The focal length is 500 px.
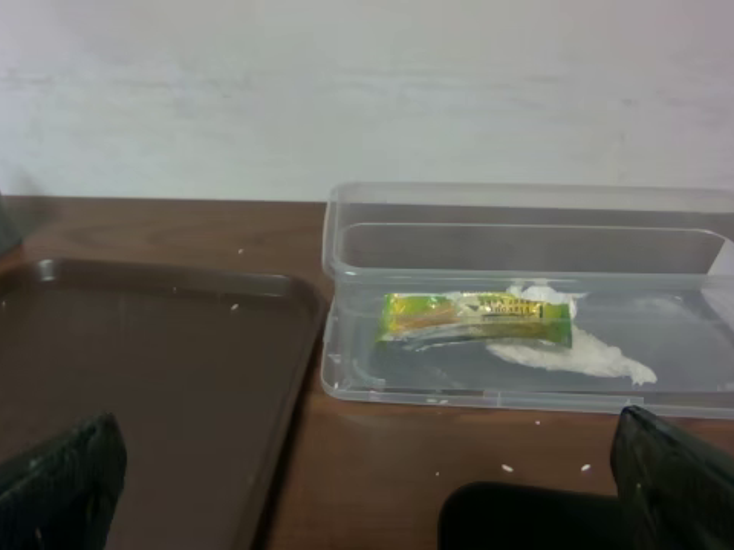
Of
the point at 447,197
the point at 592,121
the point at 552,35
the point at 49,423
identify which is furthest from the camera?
the point at 592,121

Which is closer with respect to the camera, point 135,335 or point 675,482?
point 675,482

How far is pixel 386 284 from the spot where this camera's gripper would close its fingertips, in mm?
187

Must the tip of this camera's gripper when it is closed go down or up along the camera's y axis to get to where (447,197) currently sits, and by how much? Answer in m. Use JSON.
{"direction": "up", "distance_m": 0.094}

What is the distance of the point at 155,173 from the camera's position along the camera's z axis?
1.968 feet

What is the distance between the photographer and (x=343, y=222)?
0.33 metres

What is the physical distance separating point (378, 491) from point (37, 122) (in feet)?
1.90

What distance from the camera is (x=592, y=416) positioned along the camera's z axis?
32.6 centimetres

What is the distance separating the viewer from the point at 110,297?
430 mm

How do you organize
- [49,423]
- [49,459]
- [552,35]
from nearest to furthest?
[49,459] → [49,423] → [552,35]

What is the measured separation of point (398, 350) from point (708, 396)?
21.2cm

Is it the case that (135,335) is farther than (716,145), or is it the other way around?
(716,145)

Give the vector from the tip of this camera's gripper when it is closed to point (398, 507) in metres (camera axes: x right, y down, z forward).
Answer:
(0.019, 0.091, 0.172)

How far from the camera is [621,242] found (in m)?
0.41

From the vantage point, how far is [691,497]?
0.243 ft

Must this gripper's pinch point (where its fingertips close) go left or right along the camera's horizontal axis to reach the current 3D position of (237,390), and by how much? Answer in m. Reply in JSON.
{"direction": "left", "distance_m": 0.086}

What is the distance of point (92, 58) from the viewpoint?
0.53 meters

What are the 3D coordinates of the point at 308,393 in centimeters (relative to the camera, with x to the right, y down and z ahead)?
(-4.0, 8.1, 33.8)

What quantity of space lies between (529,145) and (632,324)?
0.890 feet

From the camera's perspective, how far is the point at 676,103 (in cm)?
53.2

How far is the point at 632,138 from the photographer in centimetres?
55.3

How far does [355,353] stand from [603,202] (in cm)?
23.1

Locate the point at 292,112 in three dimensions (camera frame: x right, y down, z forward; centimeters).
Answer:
(-8.4, -18.3, 55.5)

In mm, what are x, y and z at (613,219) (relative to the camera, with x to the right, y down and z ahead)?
(198, -45, 401)

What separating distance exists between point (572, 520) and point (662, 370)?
15.4cm

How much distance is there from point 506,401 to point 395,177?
330 millimetres

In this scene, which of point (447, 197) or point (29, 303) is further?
point (29, 303)
